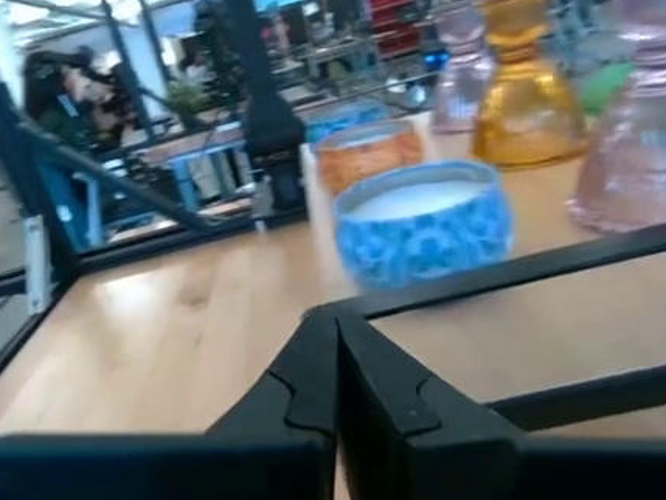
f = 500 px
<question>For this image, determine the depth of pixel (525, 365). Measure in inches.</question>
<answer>5.4 inches</answer>
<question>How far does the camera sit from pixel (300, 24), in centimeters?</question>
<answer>359.5 centimeters</answer>
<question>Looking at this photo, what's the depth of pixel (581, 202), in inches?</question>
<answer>8.4 inches</answer>
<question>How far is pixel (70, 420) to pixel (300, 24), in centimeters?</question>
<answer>364.1 centimeters</answer>
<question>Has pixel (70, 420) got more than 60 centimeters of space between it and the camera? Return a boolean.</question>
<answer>false</answer>
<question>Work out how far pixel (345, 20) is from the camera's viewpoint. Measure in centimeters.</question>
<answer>363.7 centimeters</answer>
